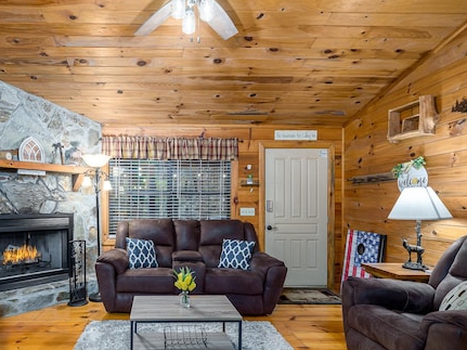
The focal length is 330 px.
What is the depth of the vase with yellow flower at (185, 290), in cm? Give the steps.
Opposite edges: (182, 267), (187, 308)
True size ≈ 32.4 cm
Size in the image = √((187 − 182)² + (308 − 267)²) = 41 px
Depth = focal length × true size ÷ size in the image = 330 × 32.4 ÷ 41 = 260.8 cm
